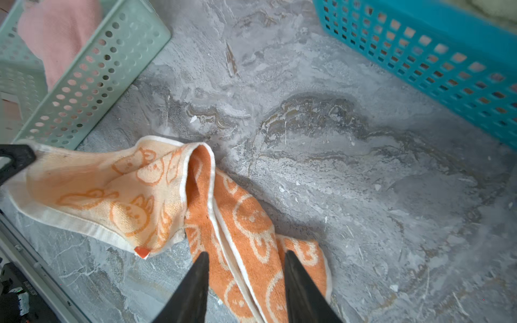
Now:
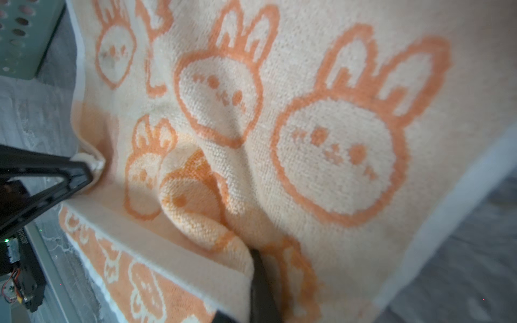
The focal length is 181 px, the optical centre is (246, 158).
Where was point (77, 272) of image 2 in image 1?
[101, 285]
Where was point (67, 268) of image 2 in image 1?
[90, 288]
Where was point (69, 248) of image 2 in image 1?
[95, 268]
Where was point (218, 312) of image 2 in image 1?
moved
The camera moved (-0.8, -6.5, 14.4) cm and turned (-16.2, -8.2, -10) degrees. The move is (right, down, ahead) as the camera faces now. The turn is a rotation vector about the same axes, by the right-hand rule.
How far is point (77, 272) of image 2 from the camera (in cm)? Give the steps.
Same point in image 1: (101, 285)
Lens distortion: small, but non-square pixels can throw off triangulation
Depth by eye ≈ 21.1 cm
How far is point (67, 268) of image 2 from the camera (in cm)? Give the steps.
Same point in image 1: (90, 288)
Lens distortion: small, but non-square pixels can throw off triangulation
Depth by eye ≈ 22.3 cm
